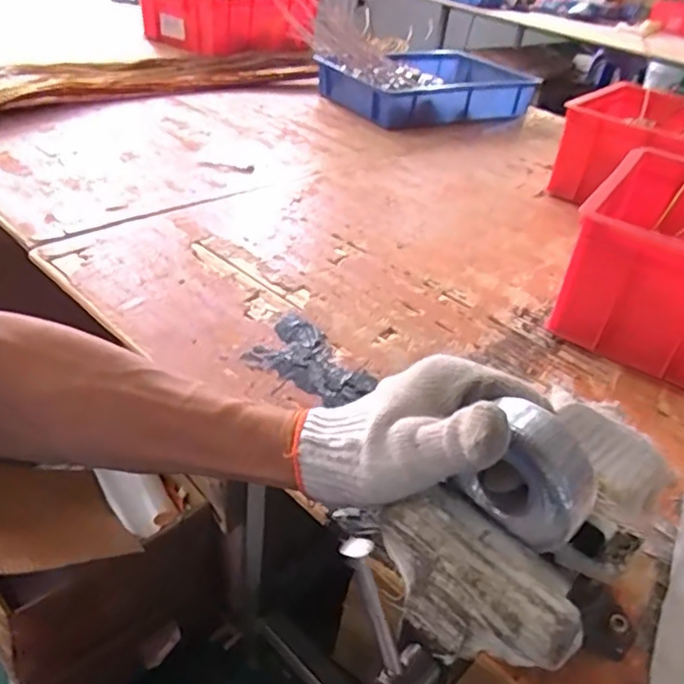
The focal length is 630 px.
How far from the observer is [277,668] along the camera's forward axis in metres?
1.108

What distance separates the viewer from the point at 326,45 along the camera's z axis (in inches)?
52.17

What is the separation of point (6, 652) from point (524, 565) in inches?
31.23

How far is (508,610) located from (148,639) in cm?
94.5

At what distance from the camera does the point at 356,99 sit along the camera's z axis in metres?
1.326

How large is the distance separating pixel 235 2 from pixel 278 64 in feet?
0.707

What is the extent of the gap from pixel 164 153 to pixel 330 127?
0.369 metres

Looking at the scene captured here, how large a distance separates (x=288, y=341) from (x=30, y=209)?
40.8 centimetres

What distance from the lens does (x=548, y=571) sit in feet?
0.975

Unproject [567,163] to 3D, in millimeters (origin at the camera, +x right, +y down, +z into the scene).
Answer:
(360, -284, 1008)

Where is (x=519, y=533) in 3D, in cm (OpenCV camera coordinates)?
(8.8, 9.5, 31.4)

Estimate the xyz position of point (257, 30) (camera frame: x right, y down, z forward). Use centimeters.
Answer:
(-22.2, -81.9, 166.2)

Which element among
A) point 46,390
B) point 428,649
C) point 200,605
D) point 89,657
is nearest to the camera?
point 428,649

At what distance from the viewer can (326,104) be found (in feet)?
4.449

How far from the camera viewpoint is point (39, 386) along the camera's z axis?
1.194ft

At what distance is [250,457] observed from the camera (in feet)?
1.186

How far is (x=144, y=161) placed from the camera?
97.4 cm

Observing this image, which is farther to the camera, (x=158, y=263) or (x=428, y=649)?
(x=158, y=263)

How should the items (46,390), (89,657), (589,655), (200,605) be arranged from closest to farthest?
(46,390) → (589,655) → (89,657) → (200,605)

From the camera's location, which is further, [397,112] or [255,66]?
[255,66]

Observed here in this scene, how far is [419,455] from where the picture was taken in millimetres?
306

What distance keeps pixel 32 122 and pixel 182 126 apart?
0.244 m

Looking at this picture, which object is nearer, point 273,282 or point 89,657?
point 273,282
